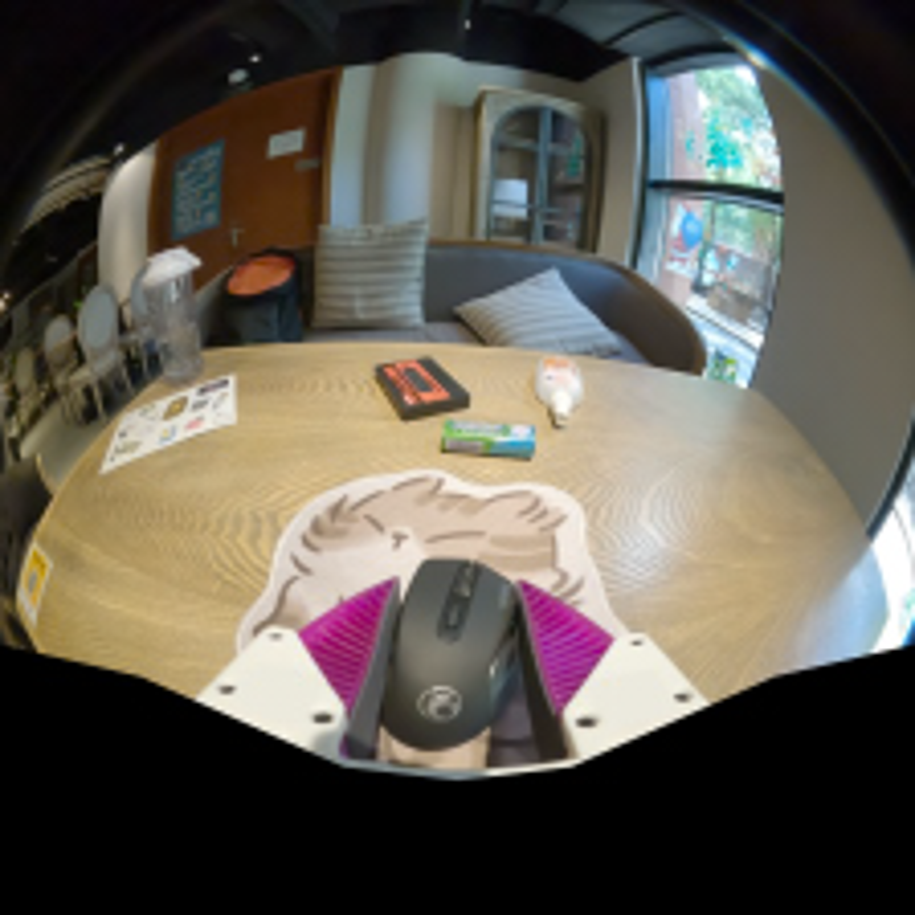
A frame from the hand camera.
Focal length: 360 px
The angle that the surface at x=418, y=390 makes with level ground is 2 degrees.
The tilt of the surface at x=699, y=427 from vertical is 90 degrees.
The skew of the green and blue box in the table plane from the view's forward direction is 86 degrees.
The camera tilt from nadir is 52 degrees.
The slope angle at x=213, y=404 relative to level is 0 degrees.
